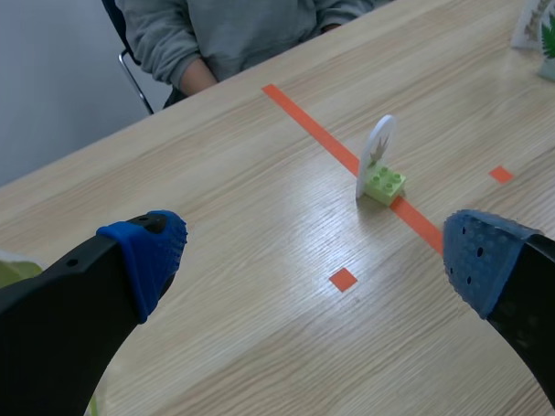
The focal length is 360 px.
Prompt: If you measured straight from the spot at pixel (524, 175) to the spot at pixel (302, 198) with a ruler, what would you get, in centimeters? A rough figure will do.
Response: 24

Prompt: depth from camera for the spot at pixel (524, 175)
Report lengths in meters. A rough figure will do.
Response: 0.38

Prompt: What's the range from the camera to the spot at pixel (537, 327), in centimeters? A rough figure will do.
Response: 8

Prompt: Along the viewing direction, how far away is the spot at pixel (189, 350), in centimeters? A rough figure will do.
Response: 33

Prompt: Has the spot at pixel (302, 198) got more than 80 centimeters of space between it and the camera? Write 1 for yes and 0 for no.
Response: 0

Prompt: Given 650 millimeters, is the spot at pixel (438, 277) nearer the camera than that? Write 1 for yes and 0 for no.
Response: 1

